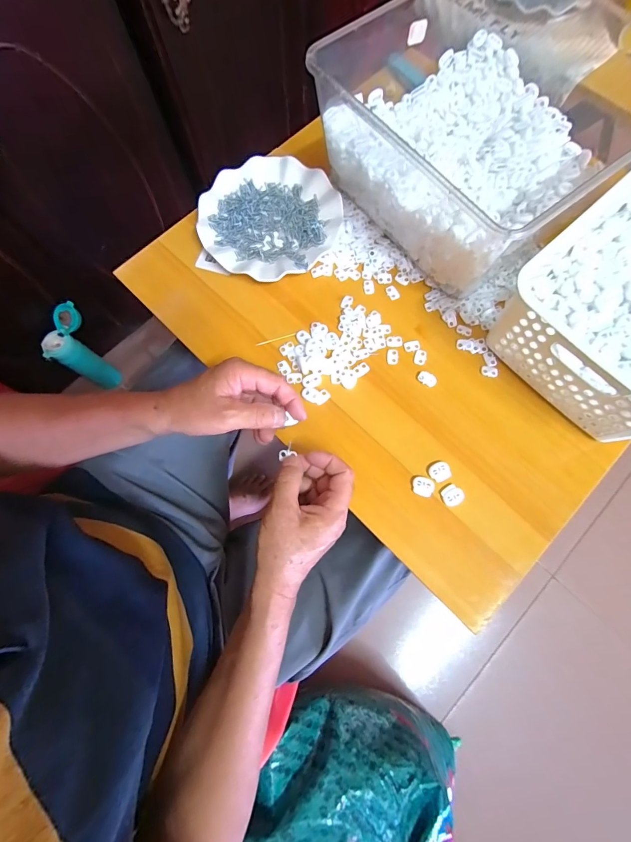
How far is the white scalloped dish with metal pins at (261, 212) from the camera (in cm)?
47.3
